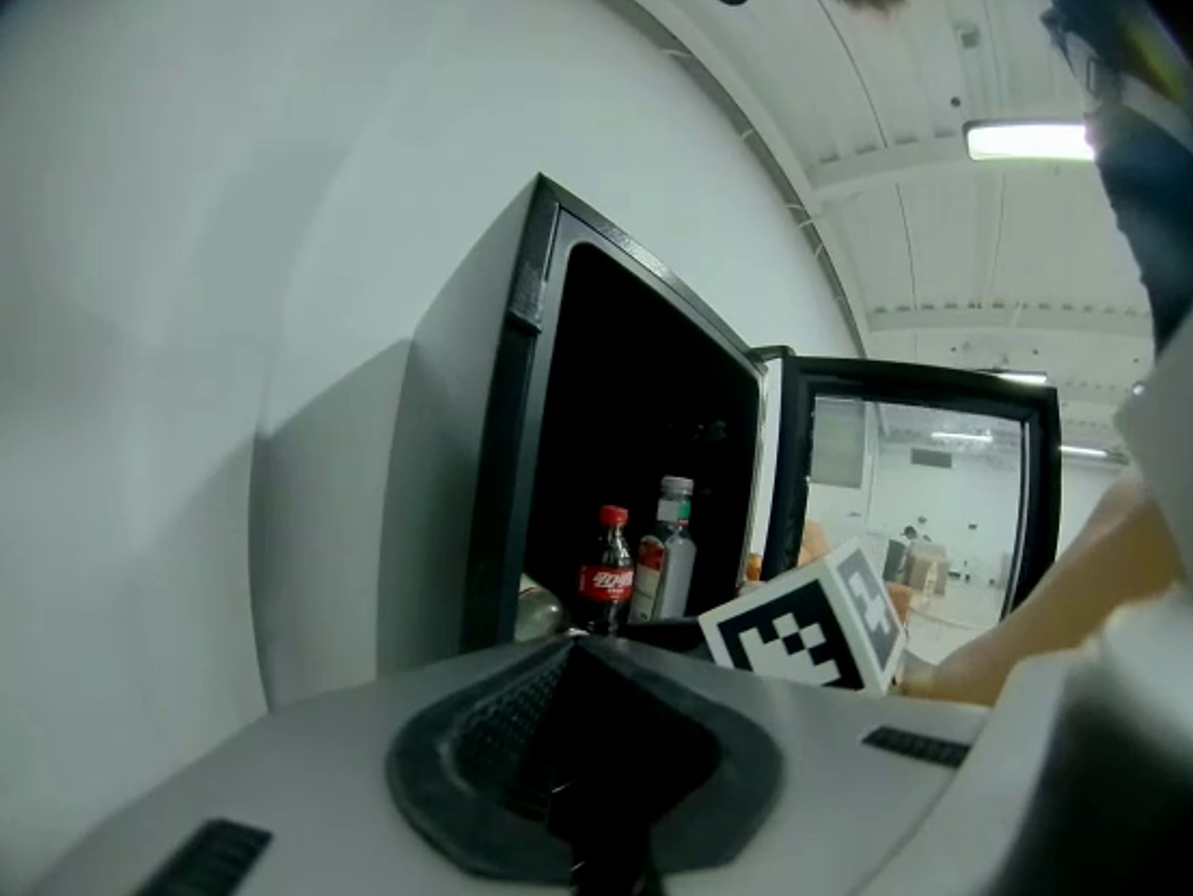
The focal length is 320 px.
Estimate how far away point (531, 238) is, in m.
0.170
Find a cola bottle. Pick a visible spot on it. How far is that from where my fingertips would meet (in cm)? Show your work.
Where the fingertips would meet: at (588, 628), depth ≈ 11.0 cm
Cola bottle: at (607, 573), depth ≈ 31.9 cm
Ahead = object depth − fingertip depth = 31.9 − 11.0 = 20.9 cm
Right of the fingertips ≈ 3.4 cm
Down from the fingertips ≈ 4.2 cm
Distance = √(ahead² + right² + down²) = √(20.9² + 3.4² + 4.2²) = 21.6 cm
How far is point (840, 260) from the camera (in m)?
1.661
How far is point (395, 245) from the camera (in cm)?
40.6
